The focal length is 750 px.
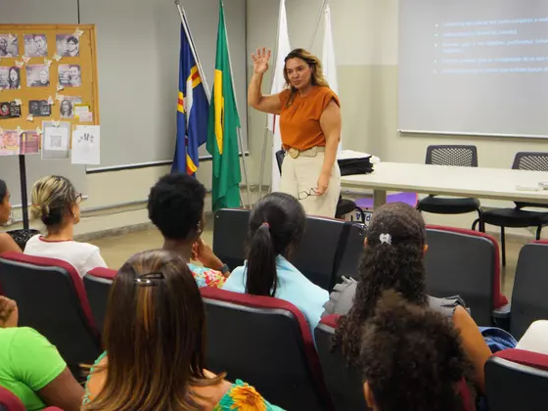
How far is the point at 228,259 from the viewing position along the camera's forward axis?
3.69 m

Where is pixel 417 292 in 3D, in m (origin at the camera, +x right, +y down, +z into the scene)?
(0.38, 0.23, 1.98)

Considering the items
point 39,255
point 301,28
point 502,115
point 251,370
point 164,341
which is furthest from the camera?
point 301,28

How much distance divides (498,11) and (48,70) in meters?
3.80

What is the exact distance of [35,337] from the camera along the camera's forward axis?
1.76m

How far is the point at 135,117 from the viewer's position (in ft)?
23.0

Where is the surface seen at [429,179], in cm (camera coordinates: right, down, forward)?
(102, -17, 498)

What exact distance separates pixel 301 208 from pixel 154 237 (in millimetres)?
4504

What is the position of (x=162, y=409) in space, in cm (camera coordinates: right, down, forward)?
(-20, 37, 136)

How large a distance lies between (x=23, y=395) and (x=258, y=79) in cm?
293

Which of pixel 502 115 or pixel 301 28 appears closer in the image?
pixel 502 115

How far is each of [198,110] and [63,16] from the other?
1489 millimetres

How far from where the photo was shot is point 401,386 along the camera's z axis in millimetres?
1056

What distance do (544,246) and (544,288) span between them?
156 millimetres

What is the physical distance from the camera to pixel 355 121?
7409mm

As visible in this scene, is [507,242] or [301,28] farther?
[301,28]

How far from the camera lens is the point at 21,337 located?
1.75 meters

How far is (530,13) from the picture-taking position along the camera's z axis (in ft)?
20.6

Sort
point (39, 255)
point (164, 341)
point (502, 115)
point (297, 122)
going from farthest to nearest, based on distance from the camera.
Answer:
1. point (502, 115)
2. point (297, 122)
3. point (39, 255)
4. point (164, 341)

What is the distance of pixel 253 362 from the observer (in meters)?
2.14

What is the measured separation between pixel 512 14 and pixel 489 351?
5021 millimetres

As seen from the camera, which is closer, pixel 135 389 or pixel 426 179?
pixel 135 389

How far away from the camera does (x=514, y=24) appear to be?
638cm
